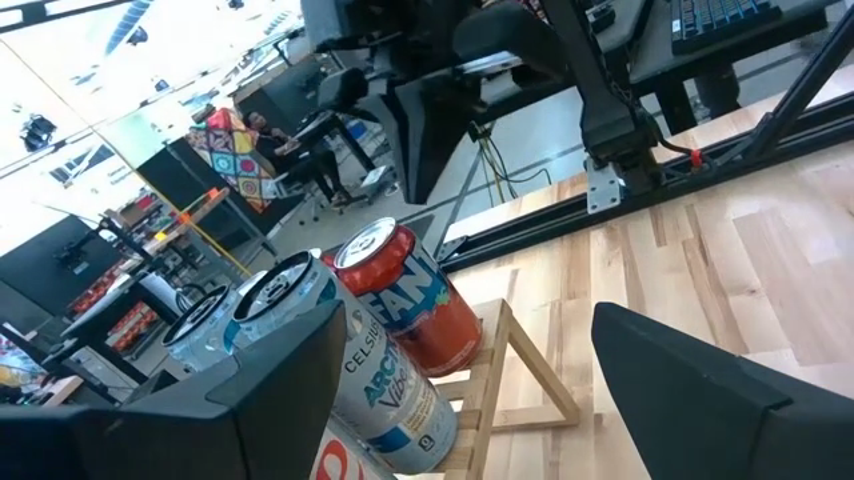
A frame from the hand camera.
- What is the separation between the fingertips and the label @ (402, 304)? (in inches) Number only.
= 7.6
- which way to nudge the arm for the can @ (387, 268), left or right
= left
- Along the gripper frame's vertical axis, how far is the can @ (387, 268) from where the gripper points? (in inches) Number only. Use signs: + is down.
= 2.3
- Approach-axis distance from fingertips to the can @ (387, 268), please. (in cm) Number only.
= 16.8
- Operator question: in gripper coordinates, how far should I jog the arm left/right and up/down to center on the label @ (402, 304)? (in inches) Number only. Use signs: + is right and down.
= (-1.2, 3.4)
